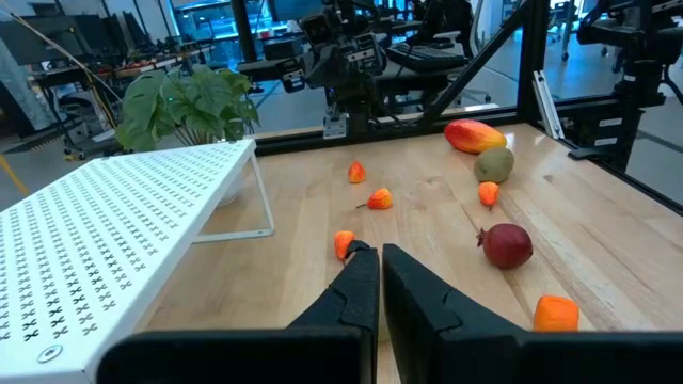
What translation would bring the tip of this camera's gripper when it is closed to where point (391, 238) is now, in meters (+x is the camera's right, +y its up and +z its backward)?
(0.050, -0.036, -0.335)

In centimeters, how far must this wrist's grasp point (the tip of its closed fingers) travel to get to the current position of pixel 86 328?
16.6

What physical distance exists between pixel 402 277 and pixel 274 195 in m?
0.54

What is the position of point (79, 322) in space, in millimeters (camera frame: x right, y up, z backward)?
(-141, -68, -181)

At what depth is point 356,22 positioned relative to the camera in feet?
1.98

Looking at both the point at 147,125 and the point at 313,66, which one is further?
the point at 313,66

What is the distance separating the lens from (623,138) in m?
0.75

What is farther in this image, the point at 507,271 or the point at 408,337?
the point at 507,271

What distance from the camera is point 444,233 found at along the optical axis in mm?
439

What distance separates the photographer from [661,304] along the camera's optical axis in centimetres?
30.1

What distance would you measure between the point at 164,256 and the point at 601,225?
1.520 ft

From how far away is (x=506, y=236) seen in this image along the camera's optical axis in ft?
1.17

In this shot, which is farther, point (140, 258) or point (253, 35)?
point (253, 35)

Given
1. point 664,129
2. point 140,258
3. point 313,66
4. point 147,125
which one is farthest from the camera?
point 664,129

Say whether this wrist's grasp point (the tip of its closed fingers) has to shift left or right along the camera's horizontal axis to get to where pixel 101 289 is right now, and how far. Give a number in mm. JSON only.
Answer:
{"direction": "left", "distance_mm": 155}

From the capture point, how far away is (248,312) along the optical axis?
36.3 centimetres

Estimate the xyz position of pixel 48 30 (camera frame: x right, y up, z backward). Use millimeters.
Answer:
(-3125, 1746, -3616)

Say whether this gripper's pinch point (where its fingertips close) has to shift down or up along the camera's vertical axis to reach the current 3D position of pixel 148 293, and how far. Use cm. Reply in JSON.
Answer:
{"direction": "down", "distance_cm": 4.0}

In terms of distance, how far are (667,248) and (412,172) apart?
344 millimetres

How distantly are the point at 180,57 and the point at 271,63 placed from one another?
15.187ft

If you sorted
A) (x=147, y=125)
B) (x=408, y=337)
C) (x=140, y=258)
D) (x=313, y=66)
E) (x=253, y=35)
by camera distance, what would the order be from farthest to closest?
(x=253, y=35)
(x=313, y=66)
(x=147, y=125)
(x=140, y=258)
(x=408, y=337)

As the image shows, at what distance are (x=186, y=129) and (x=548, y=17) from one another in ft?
2.23

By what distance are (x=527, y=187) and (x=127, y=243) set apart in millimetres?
505

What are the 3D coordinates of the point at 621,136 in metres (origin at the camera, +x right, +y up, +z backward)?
(0.611, 0.131, -0.752)

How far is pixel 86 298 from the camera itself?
19.9cm

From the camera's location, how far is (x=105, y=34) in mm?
4146

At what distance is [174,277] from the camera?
1.421 ft
